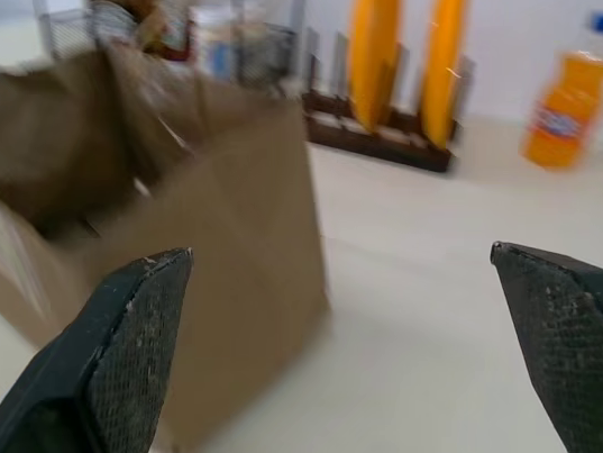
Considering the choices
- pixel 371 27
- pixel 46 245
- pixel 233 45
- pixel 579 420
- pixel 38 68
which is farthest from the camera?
pixel 233 45

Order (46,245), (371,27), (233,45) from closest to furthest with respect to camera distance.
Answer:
(46,245) → (371,27) → (233,45)

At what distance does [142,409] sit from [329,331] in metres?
0.20

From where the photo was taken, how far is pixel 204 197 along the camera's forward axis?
0.15 m

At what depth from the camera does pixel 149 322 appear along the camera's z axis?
0.08 meters

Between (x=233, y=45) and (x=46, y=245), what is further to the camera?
(x=233, y=45)

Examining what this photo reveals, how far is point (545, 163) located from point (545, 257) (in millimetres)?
485

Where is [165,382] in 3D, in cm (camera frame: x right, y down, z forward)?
(-2.7, 3.1, 8.7)

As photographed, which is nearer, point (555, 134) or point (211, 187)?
point (211, 187)

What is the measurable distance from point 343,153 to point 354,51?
109 millimetres

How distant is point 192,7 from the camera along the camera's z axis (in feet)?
1.84

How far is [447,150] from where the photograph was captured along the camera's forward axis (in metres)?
0.46

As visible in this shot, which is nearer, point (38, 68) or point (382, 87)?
point (38, 68)

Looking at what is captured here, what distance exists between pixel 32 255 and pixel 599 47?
1.715ft

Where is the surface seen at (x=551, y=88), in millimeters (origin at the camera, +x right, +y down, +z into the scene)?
(274, -151, 481)

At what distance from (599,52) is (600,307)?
0.49 metres

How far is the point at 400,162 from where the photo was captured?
0.46 meters

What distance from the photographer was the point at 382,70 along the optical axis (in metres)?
0.46

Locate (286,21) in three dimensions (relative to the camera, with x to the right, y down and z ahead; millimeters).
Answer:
(-22, -302, 647)

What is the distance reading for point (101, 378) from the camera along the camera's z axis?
0.200 feet

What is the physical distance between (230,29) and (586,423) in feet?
1.83

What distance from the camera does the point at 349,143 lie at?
1.542 ft

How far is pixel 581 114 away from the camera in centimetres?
46.6
